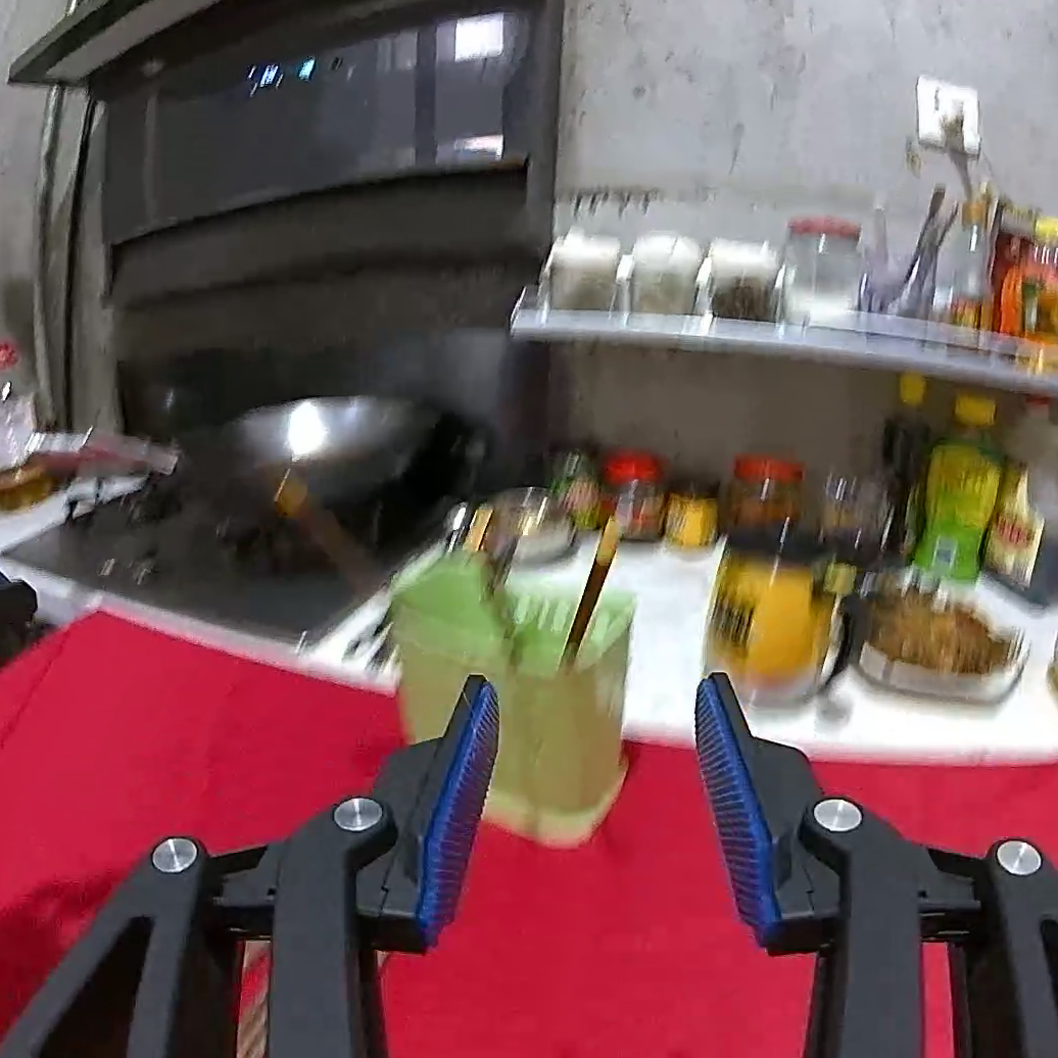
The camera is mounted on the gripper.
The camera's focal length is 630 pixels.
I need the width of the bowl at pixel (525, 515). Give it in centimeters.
10.2 centimeters

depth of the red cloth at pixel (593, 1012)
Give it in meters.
0.244 meters

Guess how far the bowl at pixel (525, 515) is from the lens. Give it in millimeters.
790 millimeters

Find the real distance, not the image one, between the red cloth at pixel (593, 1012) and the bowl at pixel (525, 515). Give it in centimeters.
61.0 centimeters

